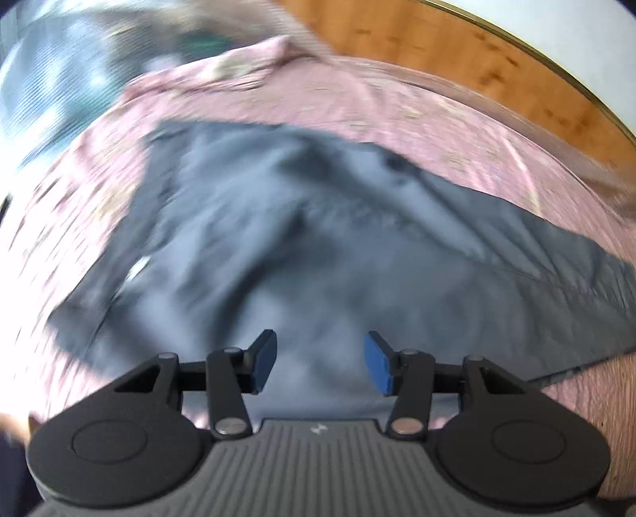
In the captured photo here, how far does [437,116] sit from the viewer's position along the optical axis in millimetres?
486

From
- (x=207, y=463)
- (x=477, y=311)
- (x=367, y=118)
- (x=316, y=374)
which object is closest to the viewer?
(x=207, y=463)

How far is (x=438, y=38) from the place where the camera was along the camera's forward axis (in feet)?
1.382

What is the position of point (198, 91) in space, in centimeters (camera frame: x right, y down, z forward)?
(-22.3, -33.2, 43.6)

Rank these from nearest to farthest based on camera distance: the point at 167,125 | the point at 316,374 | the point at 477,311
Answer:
the point at 316,374 < the point at 477,311 < the point at 167,125

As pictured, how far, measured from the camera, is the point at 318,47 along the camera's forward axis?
0.497 meters

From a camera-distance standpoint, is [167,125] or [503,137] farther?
[503,137]

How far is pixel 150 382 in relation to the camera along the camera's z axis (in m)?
0.079

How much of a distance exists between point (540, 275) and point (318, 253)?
0.299 metres

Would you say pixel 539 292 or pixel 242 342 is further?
pixel 539 292

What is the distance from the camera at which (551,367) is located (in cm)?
26.2

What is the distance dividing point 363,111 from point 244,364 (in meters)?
0.479

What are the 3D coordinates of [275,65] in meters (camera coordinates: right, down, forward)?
(-0.088, -0.418, 0.486)

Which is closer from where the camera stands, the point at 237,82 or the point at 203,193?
the point at 203,193

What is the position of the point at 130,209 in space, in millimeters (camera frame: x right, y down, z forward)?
(-231, -74, 301)

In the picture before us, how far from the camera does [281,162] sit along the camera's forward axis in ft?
0.976

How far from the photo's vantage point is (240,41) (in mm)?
514

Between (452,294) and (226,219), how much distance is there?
23.9 centimetres

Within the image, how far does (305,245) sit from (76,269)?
0.277 meters

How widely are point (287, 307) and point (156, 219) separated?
183mm

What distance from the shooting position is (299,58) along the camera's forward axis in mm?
521

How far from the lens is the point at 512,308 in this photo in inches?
11.32

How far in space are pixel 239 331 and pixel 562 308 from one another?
0.408 m
